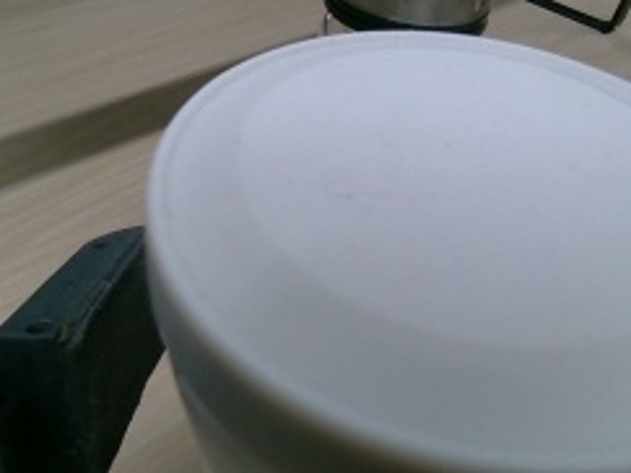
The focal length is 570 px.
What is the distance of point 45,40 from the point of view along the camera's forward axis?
0.36 m

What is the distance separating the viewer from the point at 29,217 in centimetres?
24.1

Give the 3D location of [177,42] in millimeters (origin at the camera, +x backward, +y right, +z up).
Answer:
(-360, -89, 125)

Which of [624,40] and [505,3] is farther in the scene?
[505,3]

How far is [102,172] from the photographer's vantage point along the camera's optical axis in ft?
0.87

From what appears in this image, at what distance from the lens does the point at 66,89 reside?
31.4cm

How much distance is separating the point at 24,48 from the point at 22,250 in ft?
0.61

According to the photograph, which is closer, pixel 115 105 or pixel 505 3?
pixel 115 105

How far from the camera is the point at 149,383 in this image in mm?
189

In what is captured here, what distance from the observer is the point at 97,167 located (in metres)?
0.27

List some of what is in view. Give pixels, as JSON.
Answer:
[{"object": "white lid", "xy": [476, 263]}]

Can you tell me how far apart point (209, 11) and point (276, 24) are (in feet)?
0.17

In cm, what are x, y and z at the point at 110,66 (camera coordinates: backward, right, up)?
(-33.5, -12.4, 10.2)

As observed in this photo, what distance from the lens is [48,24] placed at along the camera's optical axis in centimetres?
37.2

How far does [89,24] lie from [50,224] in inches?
7.70

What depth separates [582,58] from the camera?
36.8 centimetres

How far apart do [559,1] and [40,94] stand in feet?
1.24
